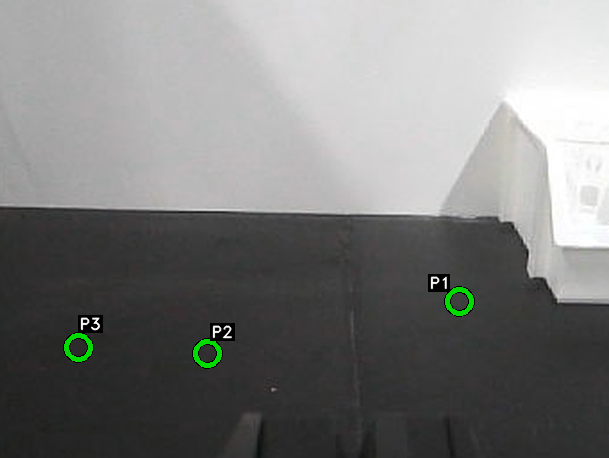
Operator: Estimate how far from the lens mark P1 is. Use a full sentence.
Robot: The distance between the lens and mark P1 is 63.9 centimetres.
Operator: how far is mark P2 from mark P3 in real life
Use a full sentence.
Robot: distance from mark P3 to mark P2 is roughly 8.2 centimetres
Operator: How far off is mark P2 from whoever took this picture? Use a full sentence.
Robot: Measured from the camera, mark P2 is 56.1 centimetres away.
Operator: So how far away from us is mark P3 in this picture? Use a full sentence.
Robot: The camera's distance to mark P3 comes out to 56.6 centimetres.
